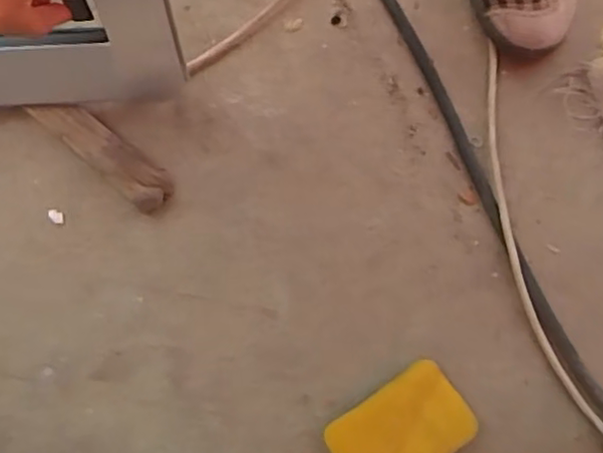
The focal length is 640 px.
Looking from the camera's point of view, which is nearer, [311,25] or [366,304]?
[366,304]

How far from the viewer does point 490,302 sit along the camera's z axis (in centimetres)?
55.2

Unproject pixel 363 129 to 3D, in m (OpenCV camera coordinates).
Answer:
(0.057, -0.091, 0.591)

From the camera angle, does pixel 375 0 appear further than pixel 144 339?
Yes

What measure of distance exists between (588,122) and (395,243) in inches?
8.21

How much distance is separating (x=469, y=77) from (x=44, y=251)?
1.363 feet

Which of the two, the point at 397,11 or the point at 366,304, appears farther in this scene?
the point at 397,11

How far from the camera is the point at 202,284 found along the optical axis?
55.3 centimetres

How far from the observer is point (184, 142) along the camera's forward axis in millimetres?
576

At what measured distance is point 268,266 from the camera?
555 mm

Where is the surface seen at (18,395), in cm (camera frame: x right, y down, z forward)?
(-23.6, 14.0, 52.4)

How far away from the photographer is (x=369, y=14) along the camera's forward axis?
0.607 metres

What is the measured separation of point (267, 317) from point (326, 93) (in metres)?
0.216

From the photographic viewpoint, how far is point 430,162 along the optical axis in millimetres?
581

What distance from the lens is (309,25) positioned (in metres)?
0.604

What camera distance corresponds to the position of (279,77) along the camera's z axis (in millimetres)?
589

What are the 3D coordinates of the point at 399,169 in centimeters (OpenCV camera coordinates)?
(8.8, -5.2, 57.9)

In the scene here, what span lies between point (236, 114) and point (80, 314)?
22.5 cm

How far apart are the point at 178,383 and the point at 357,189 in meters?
0.236

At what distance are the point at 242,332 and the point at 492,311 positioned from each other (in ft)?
0.702

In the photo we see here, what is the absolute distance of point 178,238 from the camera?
0.560 m
